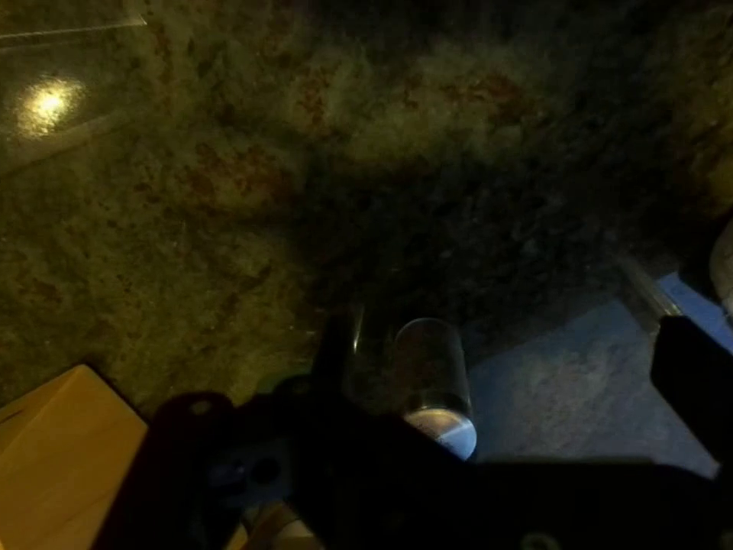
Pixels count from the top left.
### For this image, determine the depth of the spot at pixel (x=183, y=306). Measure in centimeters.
Close to 36.9 cm.

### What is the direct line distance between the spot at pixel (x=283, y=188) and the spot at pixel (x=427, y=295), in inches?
They're about 4.3 in apart.

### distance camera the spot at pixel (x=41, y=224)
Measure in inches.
About 13.8 in from the camera.

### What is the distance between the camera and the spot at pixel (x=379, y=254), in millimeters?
The depth is 343 mm.

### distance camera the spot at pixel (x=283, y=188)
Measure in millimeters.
329 mm or so.

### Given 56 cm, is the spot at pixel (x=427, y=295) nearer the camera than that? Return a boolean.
True

